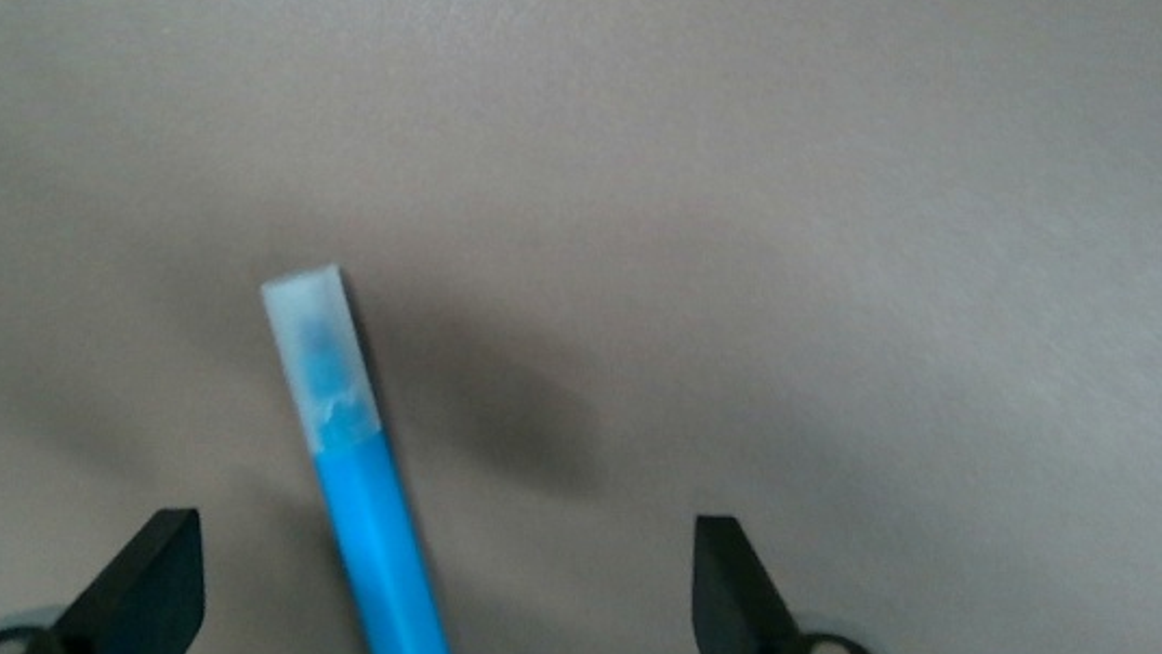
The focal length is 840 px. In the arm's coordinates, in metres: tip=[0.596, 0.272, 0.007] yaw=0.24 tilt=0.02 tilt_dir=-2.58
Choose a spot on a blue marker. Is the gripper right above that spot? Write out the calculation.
Blue marker: at (381, 544)
Spot straight below the gripper: (461, 500)
Error right in the image ≈ -0.016 m
Error up in the image ≈ -0.005 m
Image right, in the arm's axes = (cos(yaw), sin(yaw)) = (cos(0.24), sin(0.24)) = (0.971, 0.238)
Image up, in the arm's axes = (-sin(yaw), cos(yaw)) = (-0.238, 0.971)
Move = error right × image right + error up × image up = -0.016 × (0.971, 0.238) + (-0.005) × (-0.238, 0.971) = (-0.014, -0.009) m
New position = tip + move = (0.596, 0.272) + (-0.014, -0.009) = (0.582, 0.263) m
Length of the move = √((-0.014)² + (-0.009)²) = 0.017 m
Lined up (within 0.02 m)? 0.017 < 0.02, so yes
